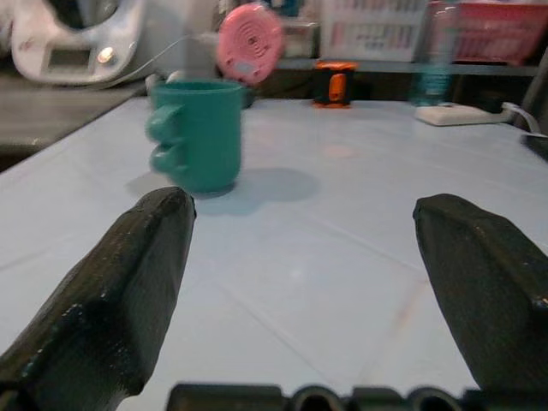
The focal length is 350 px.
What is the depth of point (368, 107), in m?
0.724
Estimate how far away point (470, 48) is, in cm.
76.0
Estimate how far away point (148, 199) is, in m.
0.086
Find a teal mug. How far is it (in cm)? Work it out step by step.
Position in the image: (194, 122)
Endpoints: (147, 134), (239, 137)
Span in pixels = sqrt((239 - 147)^2 + (137 - 134)^2) = 92 px
Actual span: about 7.9 cm
Distance = focal length * actual span / span in pixels = 350 * 7.9 / 92 = 30.1 cm
